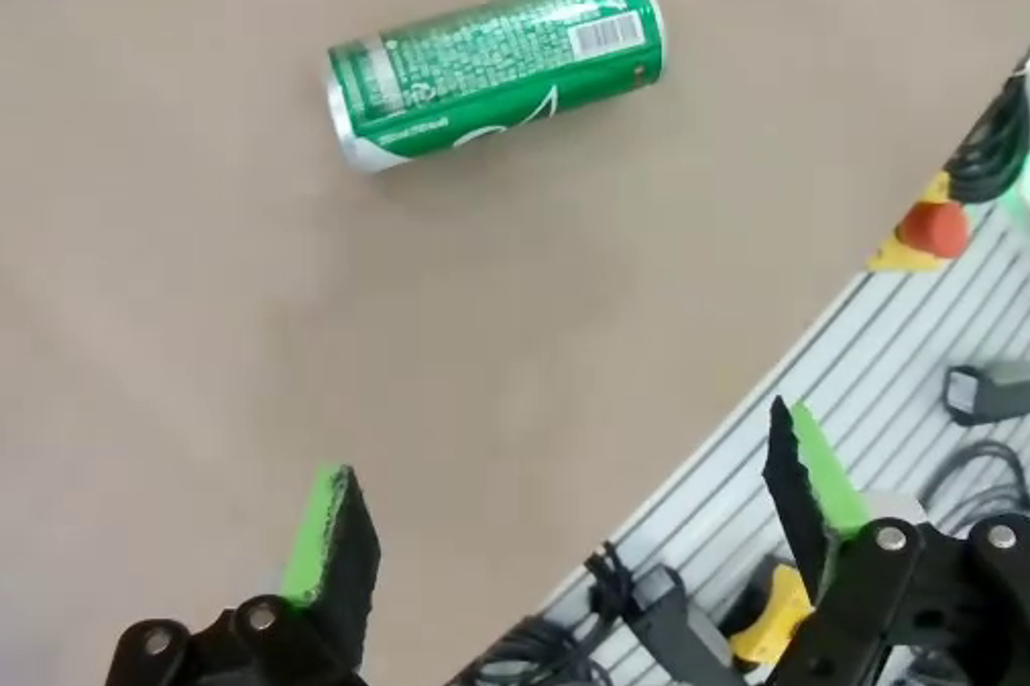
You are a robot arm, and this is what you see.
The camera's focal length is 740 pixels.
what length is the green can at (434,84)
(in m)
My estimate is 0.133 meters.
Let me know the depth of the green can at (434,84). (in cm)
Its depth is about 26.6 centimeters.
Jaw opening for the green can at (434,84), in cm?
About 4.9 centimeters across.
